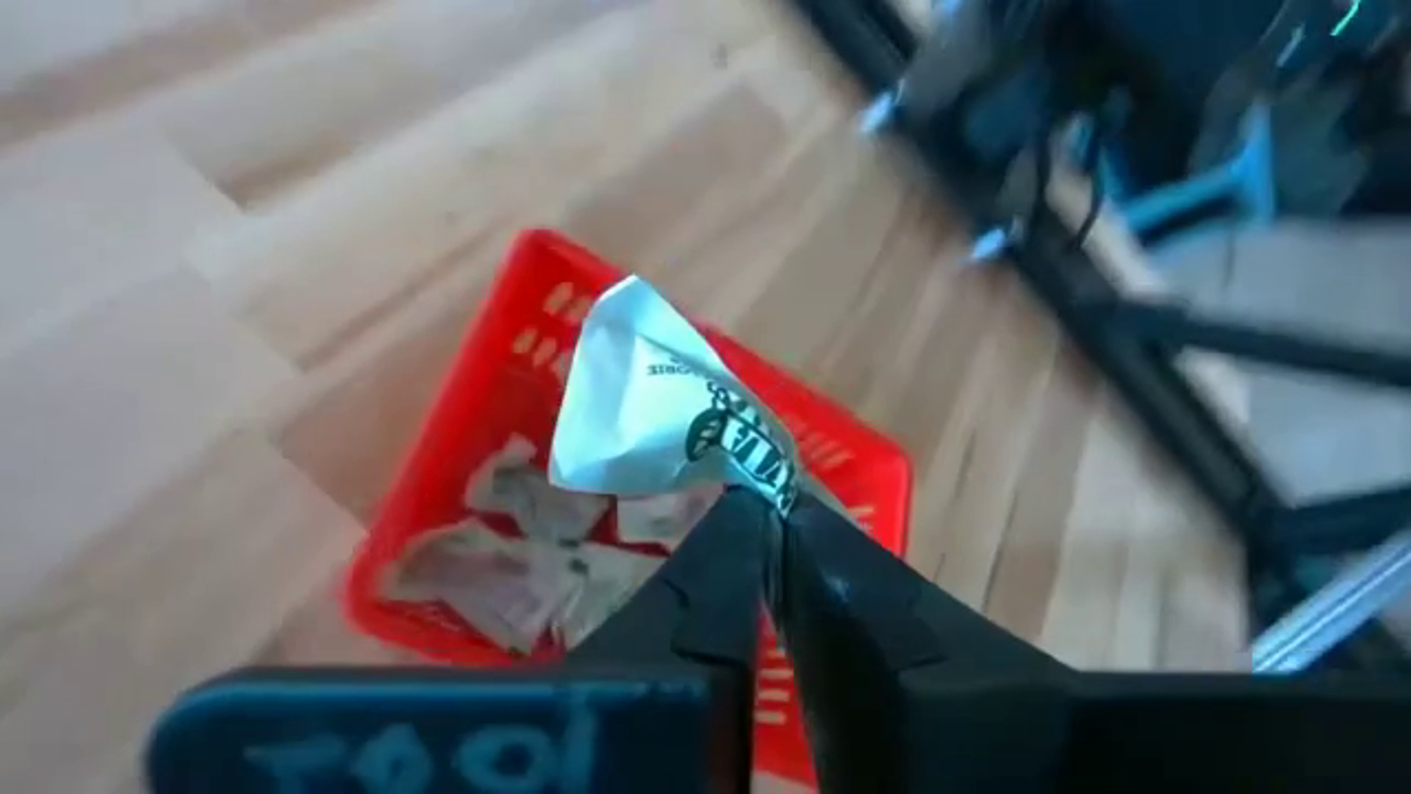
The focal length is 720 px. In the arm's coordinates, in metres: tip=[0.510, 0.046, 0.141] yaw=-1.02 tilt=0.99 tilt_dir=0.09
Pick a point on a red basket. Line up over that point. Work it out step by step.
Red basket: at (501, 393)
Spot straight below the gripper: (493, 652)
Error right in the picture ~ -0.010 m
Error up in the picture ~ 0.080 m
Picture right, in the arm's axes = (cos(yaw), sin(yaw)) = (cos(-1.02), sin(-1.02)) = (0.523, -0.852)
Picture up, in the arm's axes = (-sin(yaw), cos(yaw)) = (0.852, 0.523)
Move = error right * picture right + error up * picture up = -0.010 * (0.523, -0.852) + 0.080 * (0.852, 0.523) = (0.063, 0.050) m
New position = tip + move = (0.510, 0.046) + (0.063, 0.050) = (0.573, 0.096) m
Length of the move = sqrt(0.063**2 + 0.050**2) = 0.080 m
Already lined up (within 0.02 m)? 0.080 >= 0.02, so no
